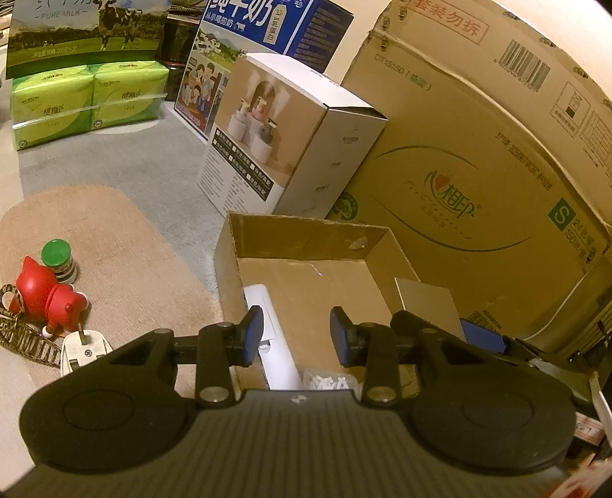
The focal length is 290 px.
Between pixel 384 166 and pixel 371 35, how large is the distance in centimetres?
17.4

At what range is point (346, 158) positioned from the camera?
30.6 cm

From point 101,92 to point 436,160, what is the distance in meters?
0.464

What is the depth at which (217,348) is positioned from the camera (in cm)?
8.4

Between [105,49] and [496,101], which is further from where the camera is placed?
[105,49]

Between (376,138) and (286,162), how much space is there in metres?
0.139

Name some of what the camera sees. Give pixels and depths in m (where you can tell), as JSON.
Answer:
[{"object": "red toy", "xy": [46, 299]}, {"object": "open shallow cardboard box", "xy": [306, 234], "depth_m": 0.307}, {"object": "white plug", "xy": [82, 351], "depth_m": 0.152}, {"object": "white product box", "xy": [291, 142], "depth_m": 0.242}, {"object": "white remote", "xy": [281, 364], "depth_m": 0.207}, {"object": "green-capped bottle", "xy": [57, 257], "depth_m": 0.176}]

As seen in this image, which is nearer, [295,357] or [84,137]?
[295,357]

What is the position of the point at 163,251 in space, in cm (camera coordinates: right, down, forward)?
(-13.8, 0.9, 26.9)

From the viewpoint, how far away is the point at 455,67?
237mm

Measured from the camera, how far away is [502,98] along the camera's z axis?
0.219 m

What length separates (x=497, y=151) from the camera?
0.243 m

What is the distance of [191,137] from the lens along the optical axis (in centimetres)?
42.7

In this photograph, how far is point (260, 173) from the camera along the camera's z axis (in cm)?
27.7

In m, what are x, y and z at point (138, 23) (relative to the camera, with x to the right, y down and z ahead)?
(-0.253, -0.346, 0.296)

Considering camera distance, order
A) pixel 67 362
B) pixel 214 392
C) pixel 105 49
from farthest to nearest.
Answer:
pixel 105 49 → pixel 67 362 → pixel 214 392

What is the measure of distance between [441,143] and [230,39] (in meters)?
0.329

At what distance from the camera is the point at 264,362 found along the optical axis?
0.668 feet
